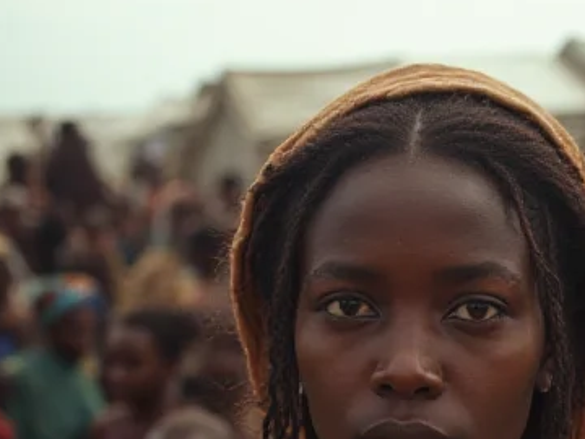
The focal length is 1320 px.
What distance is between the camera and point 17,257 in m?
8.43

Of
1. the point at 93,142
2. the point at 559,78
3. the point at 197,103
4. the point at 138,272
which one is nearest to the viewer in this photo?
the point at 138,272

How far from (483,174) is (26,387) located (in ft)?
13.5

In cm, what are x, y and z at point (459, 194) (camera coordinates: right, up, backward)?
(16, 2, -130)

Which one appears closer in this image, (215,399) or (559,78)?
(215,399)

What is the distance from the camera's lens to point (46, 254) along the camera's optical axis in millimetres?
8911

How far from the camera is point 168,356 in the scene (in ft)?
15.5

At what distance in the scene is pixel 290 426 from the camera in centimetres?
149

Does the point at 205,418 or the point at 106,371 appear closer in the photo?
the point at 205,418

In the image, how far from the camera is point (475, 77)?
1.44 metres

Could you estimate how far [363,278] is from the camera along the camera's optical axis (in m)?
1.28

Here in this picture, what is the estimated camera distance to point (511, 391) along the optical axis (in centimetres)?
128

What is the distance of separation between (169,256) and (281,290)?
555cm

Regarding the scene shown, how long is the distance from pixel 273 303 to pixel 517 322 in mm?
284

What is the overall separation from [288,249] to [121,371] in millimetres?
3142

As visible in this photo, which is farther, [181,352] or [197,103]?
[197,103]

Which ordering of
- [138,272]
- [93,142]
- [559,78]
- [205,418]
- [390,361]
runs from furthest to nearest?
[93,142]
[559,78]
[138,272]
[205,418]
[390,361]

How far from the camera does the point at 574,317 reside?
1432mm

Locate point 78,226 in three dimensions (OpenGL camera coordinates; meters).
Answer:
(-1.59, -0.06, -10.07)

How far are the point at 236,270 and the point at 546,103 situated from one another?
37.4 feet

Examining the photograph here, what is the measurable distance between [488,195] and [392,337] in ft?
0.58

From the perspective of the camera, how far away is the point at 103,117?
88.9 ft

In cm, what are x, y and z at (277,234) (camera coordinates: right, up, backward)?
(-2, -2, -147)
